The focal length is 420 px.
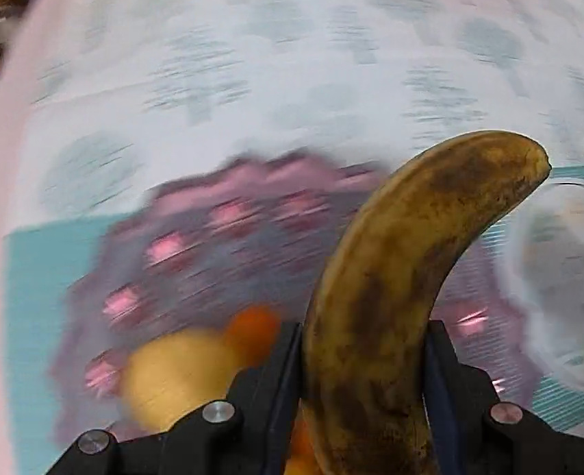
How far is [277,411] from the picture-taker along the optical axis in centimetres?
8.6

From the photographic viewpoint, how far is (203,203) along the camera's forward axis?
0.26m

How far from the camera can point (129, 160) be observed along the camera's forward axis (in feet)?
1.10

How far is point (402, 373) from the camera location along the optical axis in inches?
4.17

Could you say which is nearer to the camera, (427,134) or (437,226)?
(437,226)

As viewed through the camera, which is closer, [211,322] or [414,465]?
[414,465]

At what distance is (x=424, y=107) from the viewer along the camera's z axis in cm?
36.5

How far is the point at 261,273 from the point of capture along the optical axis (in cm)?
28.2

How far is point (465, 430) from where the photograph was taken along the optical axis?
0.07m

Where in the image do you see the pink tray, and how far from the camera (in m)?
(194, 236), 0.262 m

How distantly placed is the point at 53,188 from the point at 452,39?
431 millimetres

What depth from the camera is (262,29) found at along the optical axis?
39.7 cm

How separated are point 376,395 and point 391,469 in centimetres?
2.4

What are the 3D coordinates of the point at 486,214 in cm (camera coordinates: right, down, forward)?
(5.6, -0.7, 11.4)

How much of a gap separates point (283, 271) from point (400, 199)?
0.18m

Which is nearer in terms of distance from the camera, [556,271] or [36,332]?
[36,332]

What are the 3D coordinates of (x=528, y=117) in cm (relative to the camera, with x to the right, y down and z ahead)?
(23.9, -12.4, 37.0)

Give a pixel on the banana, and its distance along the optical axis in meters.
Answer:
(399, 332), 0.106 meters

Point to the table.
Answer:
(289,51)

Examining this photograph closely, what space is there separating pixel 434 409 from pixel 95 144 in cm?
34.7
